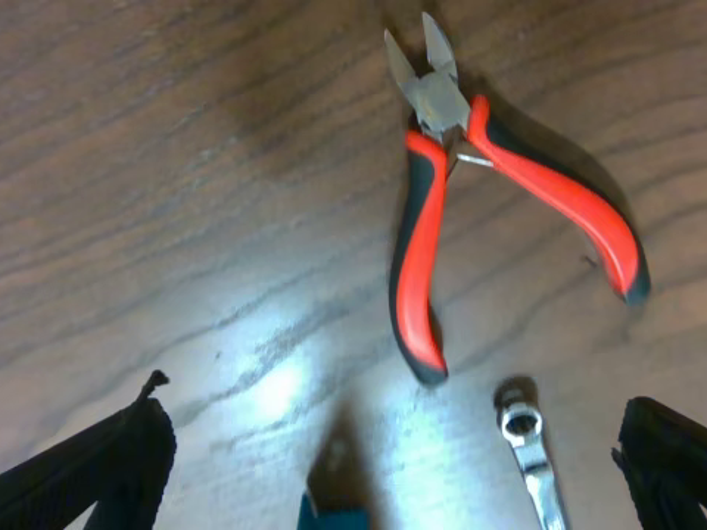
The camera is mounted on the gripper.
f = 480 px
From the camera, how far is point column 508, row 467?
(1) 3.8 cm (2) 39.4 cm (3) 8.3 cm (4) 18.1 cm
4
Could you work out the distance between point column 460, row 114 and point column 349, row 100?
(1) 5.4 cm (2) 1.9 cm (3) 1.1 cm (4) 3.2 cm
4
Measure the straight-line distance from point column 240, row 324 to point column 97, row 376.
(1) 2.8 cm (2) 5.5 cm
2
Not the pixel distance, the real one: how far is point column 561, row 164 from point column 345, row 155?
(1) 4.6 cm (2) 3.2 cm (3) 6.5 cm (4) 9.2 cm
3
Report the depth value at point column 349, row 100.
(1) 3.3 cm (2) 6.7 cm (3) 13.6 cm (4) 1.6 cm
3
